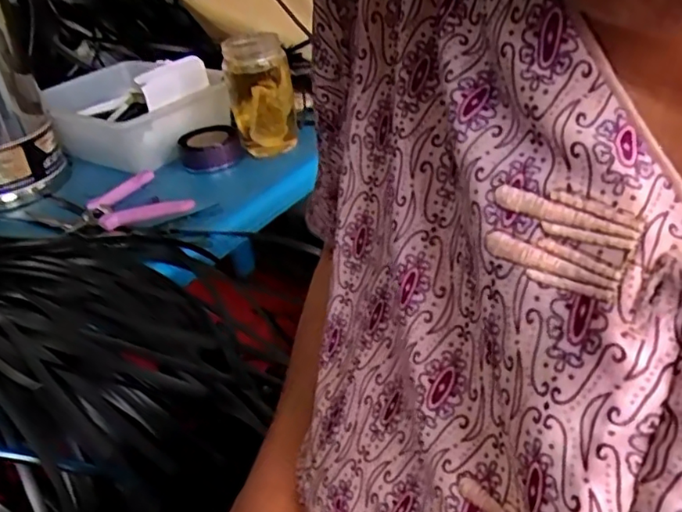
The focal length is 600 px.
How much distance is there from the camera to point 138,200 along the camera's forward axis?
27.62 inches

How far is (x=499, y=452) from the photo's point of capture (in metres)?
0.165

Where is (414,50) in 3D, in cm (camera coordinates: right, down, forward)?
(2.5, -7.0, 20.4)

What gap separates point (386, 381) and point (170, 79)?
656 mm

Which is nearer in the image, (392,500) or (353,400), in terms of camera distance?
(392,500)

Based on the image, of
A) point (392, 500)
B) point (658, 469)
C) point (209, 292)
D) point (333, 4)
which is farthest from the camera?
point (209, 292)

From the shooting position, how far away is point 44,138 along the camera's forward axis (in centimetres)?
75.0

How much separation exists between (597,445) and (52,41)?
114.0 cm

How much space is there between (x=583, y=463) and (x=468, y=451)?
4.9cm

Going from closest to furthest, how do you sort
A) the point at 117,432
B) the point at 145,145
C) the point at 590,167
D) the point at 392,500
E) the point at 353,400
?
the point at 590,167
the point at 392,500
the point at 353,400
the point at 117,432
the point at 145,145

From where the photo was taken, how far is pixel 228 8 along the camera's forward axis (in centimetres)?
93.2

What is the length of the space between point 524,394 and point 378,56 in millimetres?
142

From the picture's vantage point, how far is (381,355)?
0.721 feet

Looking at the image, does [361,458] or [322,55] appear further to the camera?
[322,55]

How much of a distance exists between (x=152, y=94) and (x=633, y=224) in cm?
71.1

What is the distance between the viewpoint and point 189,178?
2.488ft

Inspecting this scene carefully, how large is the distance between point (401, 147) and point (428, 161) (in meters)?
0.011

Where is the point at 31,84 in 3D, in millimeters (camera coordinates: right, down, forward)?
(-393, -217, 757)

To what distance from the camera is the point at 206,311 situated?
22.01 inches

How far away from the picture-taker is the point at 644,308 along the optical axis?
0.406ft

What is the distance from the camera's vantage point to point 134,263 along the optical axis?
0.592m

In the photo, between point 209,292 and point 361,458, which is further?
point 209,292

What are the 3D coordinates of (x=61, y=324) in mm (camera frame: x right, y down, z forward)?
(-236, 58, 502)
